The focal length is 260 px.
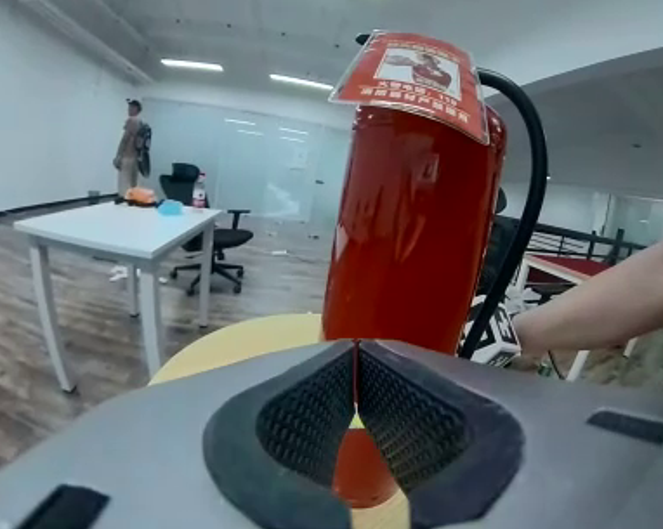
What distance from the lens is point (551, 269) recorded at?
1.625m

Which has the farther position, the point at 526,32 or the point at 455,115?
the point at 526,32

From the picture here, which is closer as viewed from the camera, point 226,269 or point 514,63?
point 514,63

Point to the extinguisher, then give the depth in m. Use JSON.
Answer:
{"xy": [403, 214], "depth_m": 0.173}

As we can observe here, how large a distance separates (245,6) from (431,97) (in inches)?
198.50

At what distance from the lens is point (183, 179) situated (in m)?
2.184

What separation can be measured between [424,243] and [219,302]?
2.128 meters

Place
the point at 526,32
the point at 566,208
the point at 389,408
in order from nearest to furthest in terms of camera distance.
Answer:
1. the point at 389,408
2. the point at 526,32
3. the point at 566,208

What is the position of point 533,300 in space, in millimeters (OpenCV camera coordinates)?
(1038, 231, 1166)

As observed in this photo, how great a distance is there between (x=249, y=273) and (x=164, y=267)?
84.1cm

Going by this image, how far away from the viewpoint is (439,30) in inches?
100.27

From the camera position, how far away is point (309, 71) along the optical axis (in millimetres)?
5066

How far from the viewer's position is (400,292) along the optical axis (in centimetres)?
19.2

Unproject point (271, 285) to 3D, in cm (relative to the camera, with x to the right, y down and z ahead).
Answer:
(-57.3, 20.7, 254.2)

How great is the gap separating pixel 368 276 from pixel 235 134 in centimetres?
608.8

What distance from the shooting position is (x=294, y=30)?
11.630 feet

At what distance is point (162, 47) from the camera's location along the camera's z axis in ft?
13.764

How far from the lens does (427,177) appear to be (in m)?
0.159
